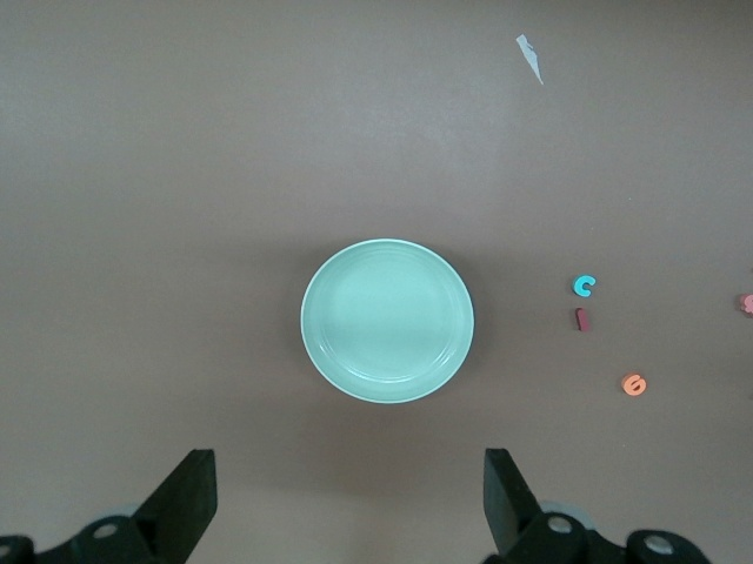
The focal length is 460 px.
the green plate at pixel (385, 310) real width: 19.7 cm.
